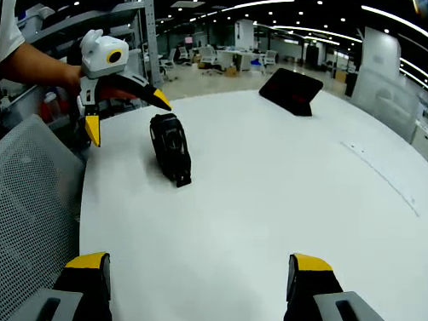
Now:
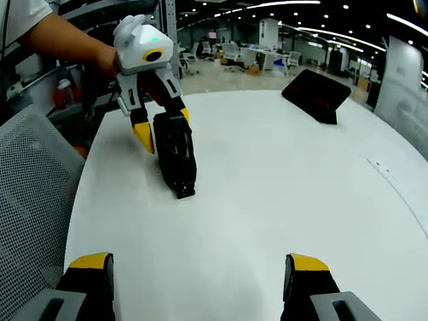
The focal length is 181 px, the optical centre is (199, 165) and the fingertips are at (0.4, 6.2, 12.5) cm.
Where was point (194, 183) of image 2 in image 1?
[190, 173]
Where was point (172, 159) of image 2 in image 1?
[170, 155]
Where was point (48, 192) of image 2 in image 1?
[53, 197]
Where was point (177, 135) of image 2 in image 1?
[174, 133]
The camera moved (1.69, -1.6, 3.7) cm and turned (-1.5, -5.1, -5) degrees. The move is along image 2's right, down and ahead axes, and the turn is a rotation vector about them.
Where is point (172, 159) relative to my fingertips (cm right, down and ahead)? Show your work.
Match in image 1: (170, 155)
Lens distortion: small
Without the rotation = (170, 155) rotated by (1.5, 5.1, 5) degrees = (187, 149)
Disparity in x = 187 - 172 = 15 px
Pixels from centre = 187 - 199 = -12 px
Depth = (focal length * move right - pixels from centre * move ahead) / disparity = (181 * 1.69 - (-12) * 3.7) / 15 = (305.89 - (-44.4)) / 15 = 350.29 / 15 = 23.4 cm
Right of the camera = (x - centre x) * depth / focal length = (172 - 199) * 23.4 / 181 = -3.5 cm
Down from the camera = (y - centre y) * depth / focal length = (159 - 165) * 23.4 / 181 = -0.8 cm
From the fingertips = (right, down, depth) - fingertips = (-3.5, -0.8, 23.4) - (0.4, 6.2, 12.5) = (-3.9, -7.0, 10.9) cm
Between the fingers? no
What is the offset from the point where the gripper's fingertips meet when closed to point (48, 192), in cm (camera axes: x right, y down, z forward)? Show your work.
Match in image 1: (53, 197)
Lens distortion: too large to triangulate
Estimated depth ≈ 20.8 cm
Right of the camera ≈ -23.7 cm
Down from the camera ≈ 4.1 cm
From the fingertips = (right, down, depth) - fingertips = (-23.7, 4.1, 20.8) - (0.4, 6.2, 12.5) = (-24.1, -2.1, 8.3) cm
Between the fingers? no
